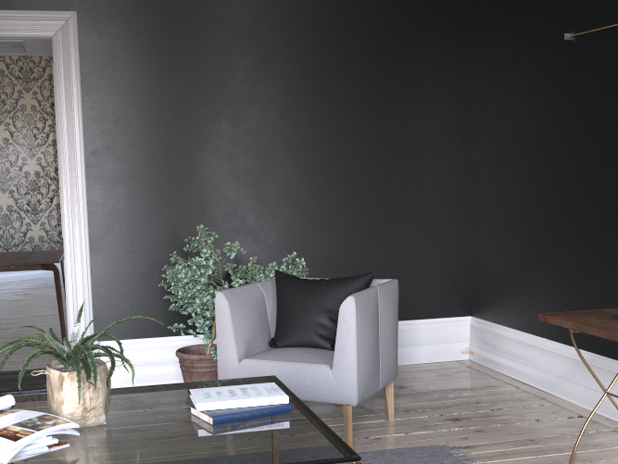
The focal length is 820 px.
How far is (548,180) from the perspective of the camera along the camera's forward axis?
517 centimetres

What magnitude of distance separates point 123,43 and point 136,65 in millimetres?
166

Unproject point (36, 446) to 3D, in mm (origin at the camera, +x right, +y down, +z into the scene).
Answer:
(-754, 595, 2221)

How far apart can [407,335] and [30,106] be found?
9762 mm

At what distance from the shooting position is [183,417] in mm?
2683

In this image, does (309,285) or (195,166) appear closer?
(309,285)

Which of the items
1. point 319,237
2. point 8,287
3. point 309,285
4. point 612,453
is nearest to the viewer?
point 612,453

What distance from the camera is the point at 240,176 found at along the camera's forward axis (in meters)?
5.77

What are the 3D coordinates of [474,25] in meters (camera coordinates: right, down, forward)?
(1.19, -1.49, 6.07)

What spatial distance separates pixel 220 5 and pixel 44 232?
9.25 m

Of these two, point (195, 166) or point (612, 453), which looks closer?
point (612, 453)

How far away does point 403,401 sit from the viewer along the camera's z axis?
16.5ft

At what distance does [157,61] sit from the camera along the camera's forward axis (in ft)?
18.4

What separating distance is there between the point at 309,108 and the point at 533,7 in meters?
1.61

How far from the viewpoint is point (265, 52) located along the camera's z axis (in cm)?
579

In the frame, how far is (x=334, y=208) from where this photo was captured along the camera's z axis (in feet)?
19.5

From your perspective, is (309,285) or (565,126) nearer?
(309,285)

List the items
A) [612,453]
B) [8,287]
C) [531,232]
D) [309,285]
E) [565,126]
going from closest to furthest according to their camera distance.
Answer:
[612,453] < [309,285] < [565,126] < [531,232] < [8,287]

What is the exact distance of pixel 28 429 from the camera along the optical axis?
2.24m

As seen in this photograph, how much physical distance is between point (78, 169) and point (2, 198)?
339 inches

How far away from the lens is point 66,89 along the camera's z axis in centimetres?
544

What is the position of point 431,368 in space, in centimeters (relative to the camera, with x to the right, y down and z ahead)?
(89, 99, 597)

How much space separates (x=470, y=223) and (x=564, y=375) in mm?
1574
